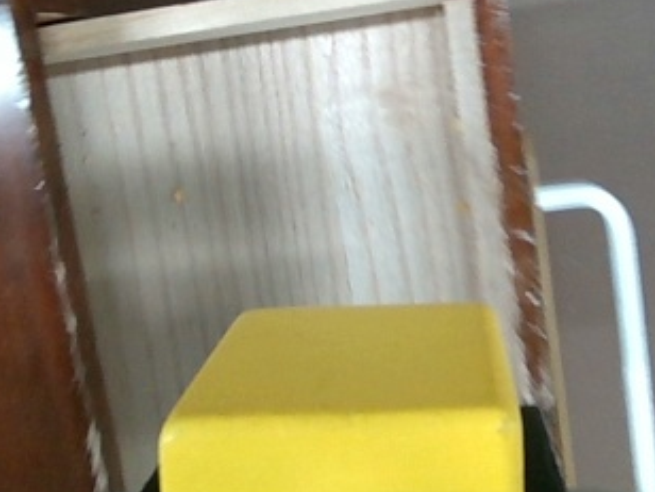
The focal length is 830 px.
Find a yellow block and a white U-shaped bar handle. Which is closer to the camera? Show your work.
Yellow block: pixel (341, 450), depth: about 11.4 cm
White U-shaped bar handle: pixel (564, 194), depth: about 28.1 cm
Depths: 11.4 < 28.1
Answer: yellow block
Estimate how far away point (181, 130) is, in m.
0.317
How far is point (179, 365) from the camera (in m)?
0.328
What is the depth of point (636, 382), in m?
0.292
